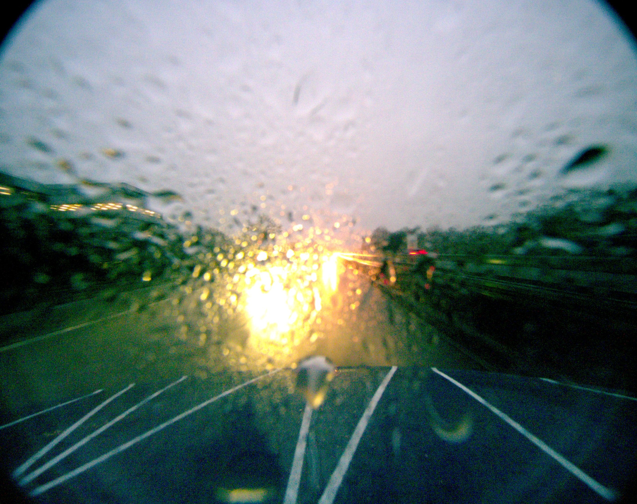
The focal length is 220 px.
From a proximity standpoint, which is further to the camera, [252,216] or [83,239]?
[252,216]

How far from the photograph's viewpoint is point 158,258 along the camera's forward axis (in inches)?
1477

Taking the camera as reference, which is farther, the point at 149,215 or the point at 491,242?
the point at 149,215

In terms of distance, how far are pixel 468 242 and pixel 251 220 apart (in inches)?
1619

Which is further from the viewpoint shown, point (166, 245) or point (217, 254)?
point (217, 254)

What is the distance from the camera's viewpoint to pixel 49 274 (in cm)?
2197

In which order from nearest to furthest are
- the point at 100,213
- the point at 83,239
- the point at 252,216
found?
1. the point at 83,239
2. the point at 252,216
3. the point at 100,213

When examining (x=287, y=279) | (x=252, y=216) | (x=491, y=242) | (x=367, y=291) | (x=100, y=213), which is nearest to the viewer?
(x=367, y=291)

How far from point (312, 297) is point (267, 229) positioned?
38.3 m

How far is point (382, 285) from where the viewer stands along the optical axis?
10.5m

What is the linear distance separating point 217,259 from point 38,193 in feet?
131

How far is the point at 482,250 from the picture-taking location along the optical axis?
36.6 metres

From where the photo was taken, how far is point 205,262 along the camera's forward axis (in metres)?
54.0

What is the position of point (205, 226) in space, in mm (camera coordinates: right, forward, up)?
(-29567, 58097, 7292)

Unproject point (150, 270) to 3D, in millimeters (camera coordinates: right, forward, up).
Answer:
(-27792, 36758, -2596)

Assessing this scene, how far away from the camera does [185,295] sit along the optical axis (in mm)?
9828

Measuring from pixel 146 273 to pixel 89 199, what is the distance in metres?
34.3

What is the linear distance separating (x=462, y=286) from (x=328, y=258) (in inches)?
1279

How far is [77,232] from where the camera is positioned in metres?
27.5

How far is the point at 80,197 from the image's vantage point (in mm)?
51361

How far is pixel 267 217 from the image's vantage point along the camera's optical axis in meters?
44.1

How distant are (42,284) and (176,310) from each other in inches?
1074

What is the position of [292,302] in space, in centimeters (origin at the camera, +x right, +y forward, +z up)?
(-93, 775, -165)
